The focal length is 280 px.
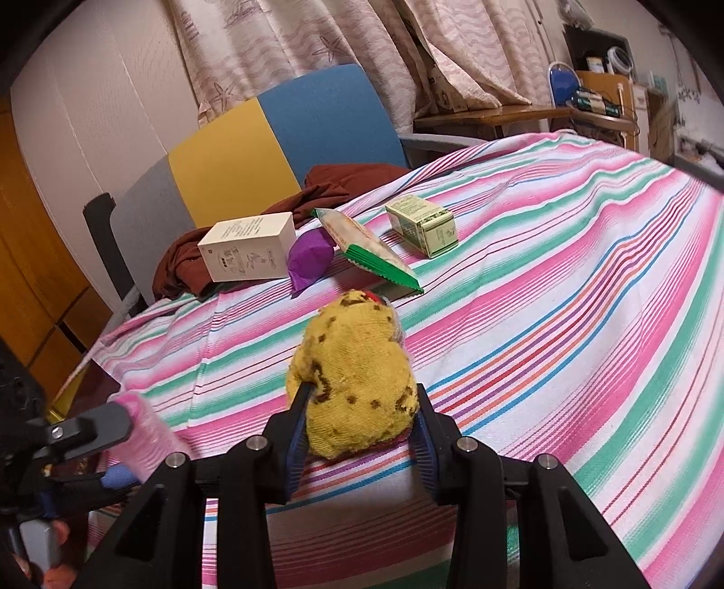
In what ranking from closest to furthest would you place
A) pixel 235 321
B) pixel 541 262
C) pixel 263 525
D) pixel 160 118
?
pixel 263 525 < pixel 541 262 < pixel 235 321 < pixel 160 118

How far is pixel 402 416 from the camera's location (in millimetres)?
94

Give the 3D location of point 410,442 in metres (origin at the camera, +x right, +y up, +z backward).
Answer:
(0.022, -0.055, -0.112)

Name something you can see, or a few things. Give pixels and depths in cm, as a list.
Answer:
- white box [249, 246]: 25.1 cm

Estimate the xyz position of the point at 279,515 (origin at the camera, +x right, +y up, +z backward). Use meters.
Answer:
(-0.037, -0.092, -0.102)

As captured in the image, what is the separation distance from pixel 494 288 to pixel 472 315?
1.07 inches

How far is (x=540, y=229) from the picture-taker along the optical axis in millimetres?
189

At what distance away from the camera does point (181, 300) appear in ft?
1.111

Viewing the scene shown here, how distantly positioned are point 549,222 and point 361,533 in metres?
0.257

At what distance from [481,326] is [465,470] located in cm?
9.6

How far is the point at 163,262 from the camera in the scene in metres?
0.394

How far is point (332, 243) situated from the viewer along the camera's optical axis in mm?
227

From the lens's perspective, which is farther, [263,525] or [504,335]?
[504,335]

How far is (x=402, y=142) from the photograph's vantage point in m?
0.808

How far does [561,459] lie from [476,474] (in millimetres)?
54

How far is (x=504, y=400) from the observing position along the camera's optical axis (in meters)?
0.110

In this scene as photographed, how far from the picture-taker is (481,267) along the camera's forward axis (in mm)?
182

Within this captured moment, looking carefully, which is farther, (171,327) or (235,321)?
(171,327)
